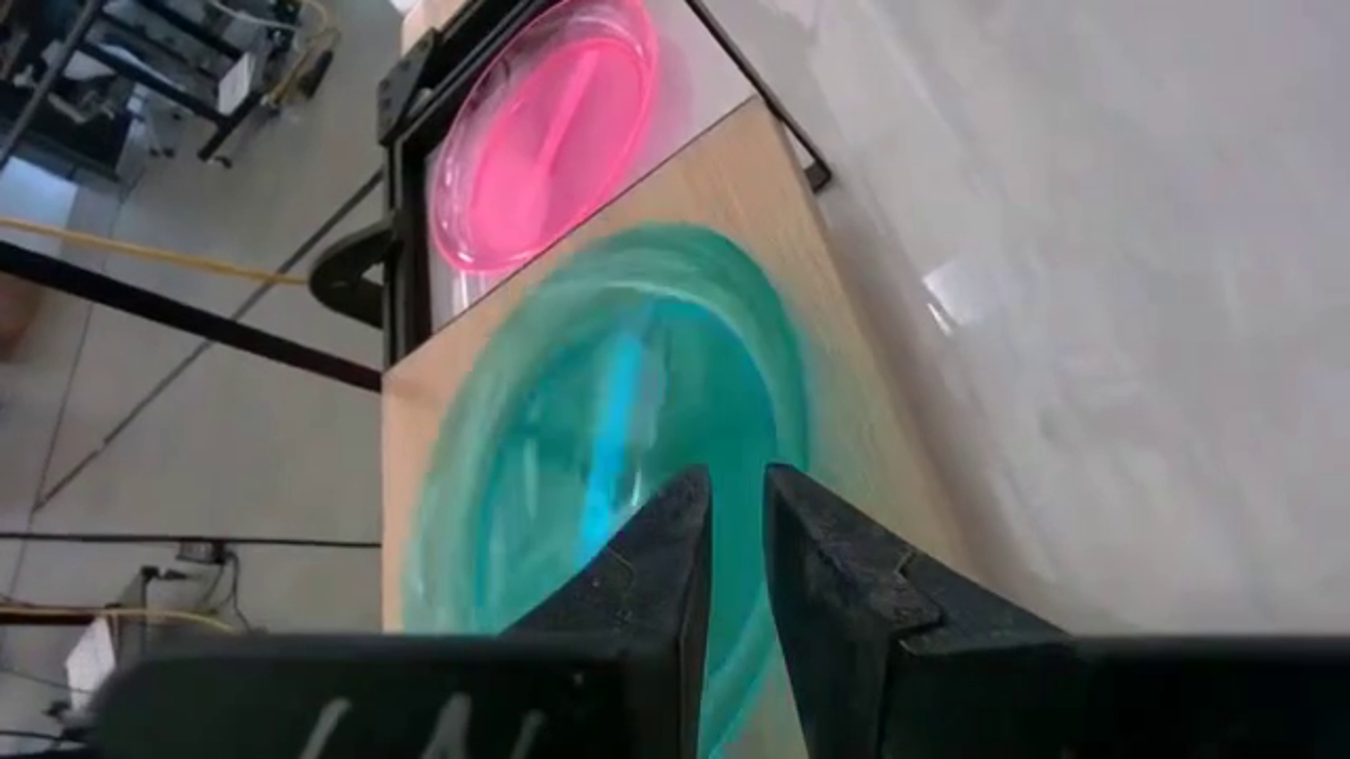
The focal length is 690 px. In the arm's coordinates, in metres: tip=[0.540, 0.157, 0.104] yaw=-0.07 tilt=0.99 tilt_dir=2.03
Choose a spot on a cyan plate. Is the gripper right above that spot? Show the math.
Cyan plate: at (570, 464)
Spot straight below the gripper: (951, 588)
Offset right in the image ≈ -0.097 m
Offset up in the image ≈ 0.041 m
Image right, in the arm's axes = (cos(yaw), sin(yaw)) = (cos(-0.07), sin(-0.07)) = (0.998, -0.070)
Image up, in the arm's axes = (-sin(yaw), cos(yaw)) = (0.070, 0.998)
Move = offset right × image right + offset up × image up = -0.097 × (0.998, -0.070) + 0.041 × (0.070, 0.998) = (-0.094, 0.048) m
Goal = tip + move = (0.540, 0.157) + (-0.094, 0.048) = (0.446, 0.205) m
Length of the move = √((-0.094)² + 0.048²) = 0.106 m
Lined up (within 0.02 m)? 0.106 ≥ 0.02, so no
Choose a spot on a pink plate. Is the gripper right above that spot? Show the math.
Pink plate: at (545, 127)
Spot straight below the gripper: (951, 588)
Offset right in the image ≈ -0.162 m
Offset up in the image ≈ 0.252 m
Image right, in the arm's axes = (cos(yaw), sin(yaw)) = (cos(-0.07), sin(-0.07)) = (0.998, -0.070)
Image up, in the arm's axes = (-sin(yaw), cos(yaw)) = (0.070, 0.998)
Move = offset right × image right + offset up × image up = -0.162 × (0.998, -0.070) + 0.252 × (0.070, 0.998) = (-0.144, 0.263) m
Goal = tip + move = (0.540, 0.157) + (-0.144, 0.263) = (0.396, 0.420) m
Length of the move = √((-0.144)² + 0.263²) = 0.300 m
Lined up (within 0.02 m)? 0.300 ≥ 0.02, so no
